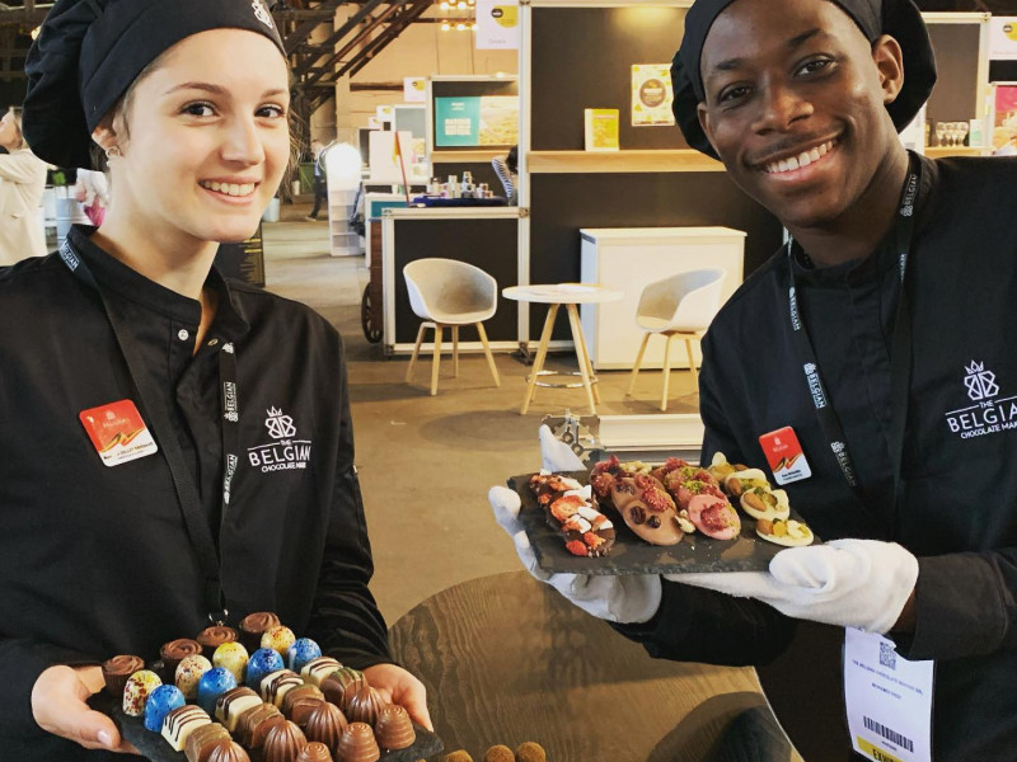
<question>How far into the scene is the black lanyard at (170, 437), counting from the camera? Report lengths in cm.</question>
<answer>I'd say 122.6 centimeters.</answer>
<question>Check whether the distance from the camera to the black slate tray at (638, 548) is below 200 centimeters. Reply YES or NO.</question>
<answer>YES</answer>
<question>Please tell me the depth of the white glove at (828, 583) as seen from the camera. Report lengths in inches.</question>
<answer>Close to 47.1 inches.</answer>
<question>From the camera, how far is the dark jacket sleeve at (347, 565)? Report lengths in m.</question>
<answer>Depth: 1.365 meters.</answer>
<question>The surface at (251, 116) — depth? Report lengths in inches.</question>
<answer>Looks like 47.9 inches.</answer>
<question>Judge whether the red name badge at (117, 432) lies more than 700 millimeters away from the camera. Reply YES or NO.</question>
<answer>YES</answer>
